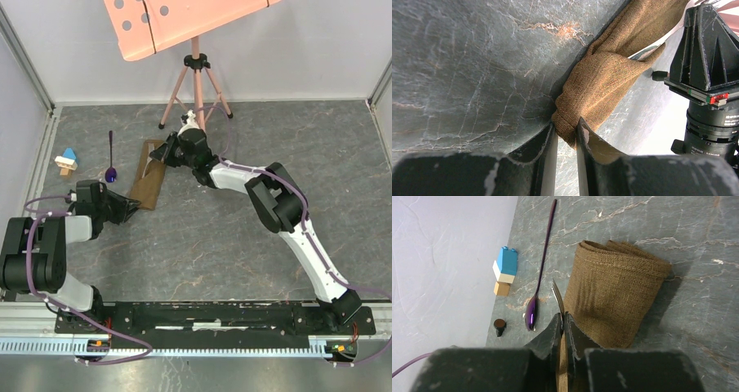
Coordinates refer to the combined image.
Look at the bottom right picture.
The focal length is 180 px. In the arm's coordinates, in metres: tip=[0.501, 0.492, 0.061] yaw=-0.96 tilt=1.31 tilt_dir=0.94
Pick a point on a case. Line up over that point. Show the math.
Case: at (615, 294)
Going straight down, the gripper lands at: (576, 316)
Gap right in the image ≈ 0.042 m
Gap up in the image ≈ 0.012 m
Image right, in the arm's axes = (cos(yaw), sin(yaw)) = (cos(-0.96), sin(-0.96)) = (0.574, -0.819)
Image up, in the arm's axes = (-sin(yaw), cos(yaw)) = (0.819, 0.574)
Move = gap right × image right + gap up × image up = 0.042 × (0.574, -0.819) + 0.012 × (0.819, 0.574) = (0.034, -0.028) m
Goal = tip + move = (0.501, 0.492) + (0.034, -0.028) = (0.535, 0.464) m
Length of the move = √(0.034² + (-0.028)²) = 0.044 m
Lined up to begin with (within 0.02 m)? 0.044 ≥ 0.02, so no
